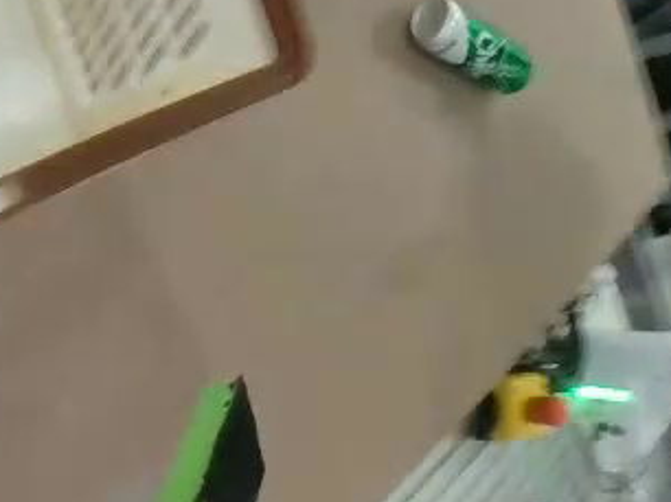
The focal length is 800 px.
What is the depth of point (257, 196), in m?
0.560
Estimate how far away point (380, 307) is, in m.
0.637
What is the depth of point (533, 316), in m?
0.799
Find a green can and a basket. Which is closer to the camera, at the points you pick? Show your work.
Green can: at (470, 44), depth ≈ 70.9 cm
Basket: at (123, 16), depth ≈ 38.9 cm
Depths: 38.9 < 70.9
Closer: basket
